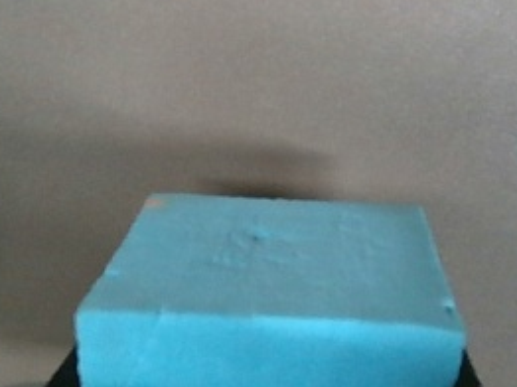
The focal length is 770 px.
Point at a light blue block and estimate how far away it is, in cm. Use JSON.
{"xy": [271, 344], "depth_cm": 12.2}
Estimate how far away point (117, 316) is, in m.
0.120
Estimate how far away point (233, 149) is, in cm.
20.5
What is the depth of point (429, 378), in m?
0.125
